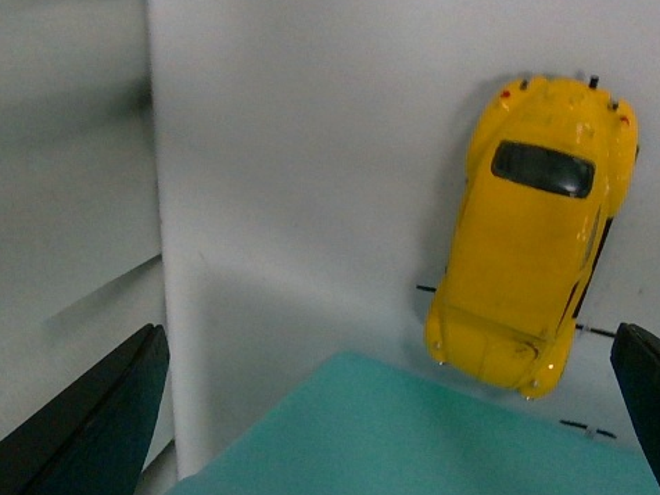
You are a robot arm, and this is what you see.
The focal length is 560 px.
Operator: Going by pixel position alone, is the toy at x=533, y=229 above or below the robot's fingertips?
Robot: above
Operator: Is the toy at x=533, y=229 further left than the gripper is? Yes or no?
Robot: no
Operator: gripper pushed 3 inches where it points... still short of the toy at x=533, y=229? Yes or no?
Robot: no
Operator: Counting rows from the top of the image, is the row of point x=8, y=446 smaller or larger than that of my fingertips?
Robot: larger
